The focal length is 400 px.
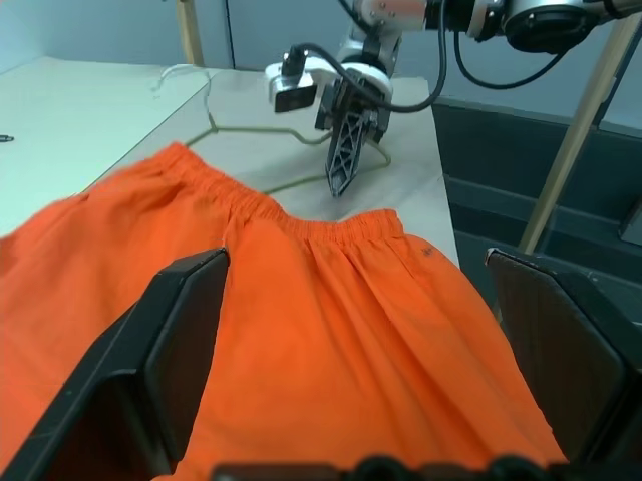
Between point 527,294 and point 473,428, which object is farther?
point 473,428

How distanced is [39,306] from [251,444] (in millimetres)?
164

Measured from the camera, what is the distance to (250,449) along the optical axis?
0.660ft

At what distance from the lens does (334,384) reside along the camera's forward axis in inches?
8.94

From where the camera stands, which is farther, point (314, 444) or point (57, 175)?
point (57, 175)

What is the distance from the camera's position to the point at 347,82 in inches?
13.01

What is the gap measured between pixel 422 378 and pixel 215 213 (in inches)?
8.17

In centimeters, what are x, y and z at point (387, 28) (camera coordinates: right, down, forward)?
(6.3, -19.6, 35.7)

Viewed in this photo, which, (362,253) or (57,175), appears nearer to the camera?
(362,253)

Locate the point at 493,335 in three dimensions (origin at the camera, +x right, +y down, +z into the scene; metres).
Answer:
(0.110, 0.058, 0.246)

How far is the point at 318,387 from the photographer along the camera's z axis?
22.6 centimetres

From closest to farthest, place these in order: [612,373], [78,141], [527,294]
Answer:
[612,373] < [527,294] < [78,141]

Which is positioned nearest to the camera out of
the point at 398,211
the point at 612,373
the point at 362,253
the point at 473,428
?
the point at 612,373

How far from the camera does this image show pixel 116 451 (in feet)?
0.200

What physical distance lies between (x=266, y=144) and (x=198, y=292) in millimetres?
433

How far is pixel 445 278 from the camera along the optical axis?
280 millimetres

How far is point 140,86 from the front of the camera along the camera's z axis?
651 mm

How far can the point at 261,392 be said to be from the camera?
8.87 inches

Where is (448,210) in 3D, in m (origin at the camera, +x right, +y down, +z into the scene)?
(0.128, -0.031, 0.388)

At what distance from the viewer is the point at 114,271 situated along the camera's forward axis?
0.282 metres

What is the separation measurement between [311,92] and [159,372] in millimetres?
321

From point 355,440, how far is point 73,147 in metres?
0.483

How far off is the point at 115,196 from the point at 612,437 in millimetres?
337
